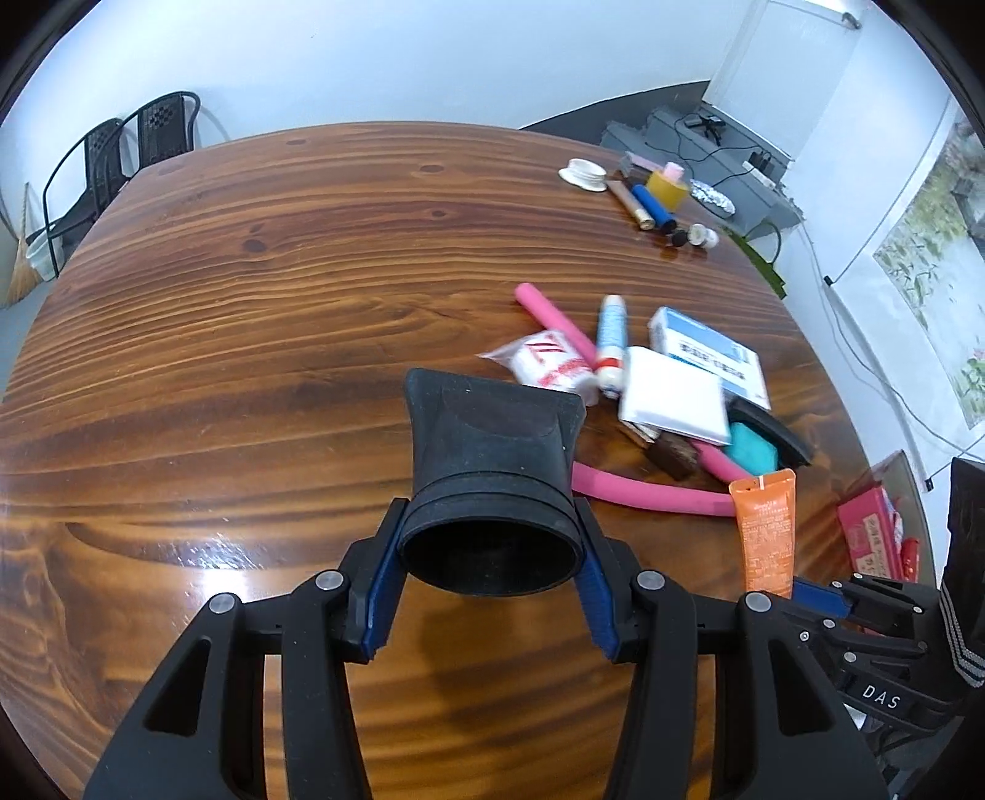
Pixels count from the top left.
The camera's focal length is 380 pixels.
Wider than 86 mm? I mean the black rubber nozzle near (500, 473). Return a boolean. Answer: false
Which sits in front relative to the camera, the orange tube near (764, 501) or the black rubber nozzle near (500, 473)? Tell me briefly. Answer: It's the black rubber nozzle.
If you measured straight from the orange tube near (764, 501) to the black rubber nozzle near (500, 473) with a ruler, what would you get? Tell me briefly. Answer: About 148 mm, straight-line.
Need to know how long the black rubber nozzle near (500, 473) is before moving on. Tell me briefly. Answer: I make the black rubber nozzle near (500, 473) about 70 mm.
